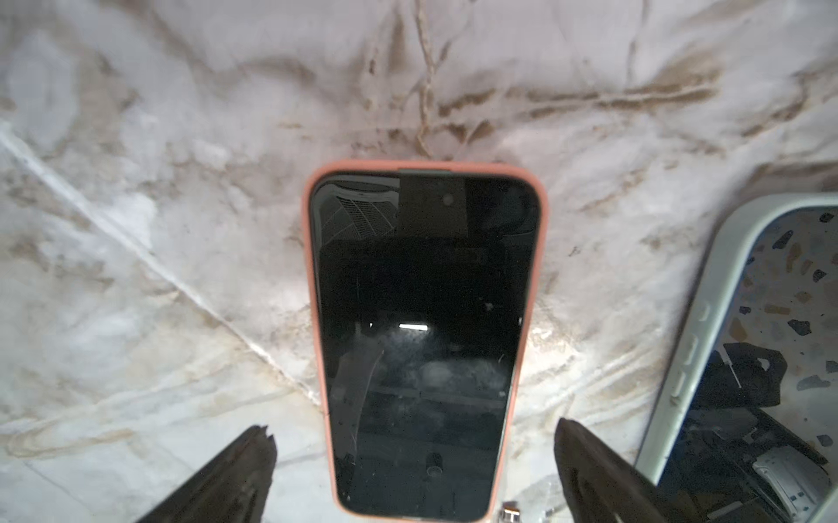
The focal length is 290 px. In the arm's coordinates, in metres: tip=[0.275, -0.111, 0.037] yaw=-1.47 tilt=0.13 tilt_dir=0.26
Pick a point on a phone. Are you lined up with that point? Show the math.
Phone: pixel (426, 235)
Spot straight below the gripper: (415, 401)
Offset right in the image ≈ 0.003 m
Offset up in the image ≈ 0.059 m
Image right, in the arm's axes = (cos(yaw), sin(yaw)) = (cos(-1.47), sin(-1.47)) = (0.101, -0.995)
Image up, in the arm's axes = (-sin(yaw), cos(yaw)) = (0.995, 0.101)
Move = offset right × image right + offset up × image up = 0.003 × (0.101, -0.995) + 0.059 × (0.995, 0.101) = (0.059, 0.003) m
New position = tip + move = (0.275, -0.111) + (0.059, 0.003) = (0.334, -0.108) m
Distance to move = √(0.059² + 0.003²) = 0.059 m
Lined up (within 0.02 m)? 0.059 ≥ 0.02, so no
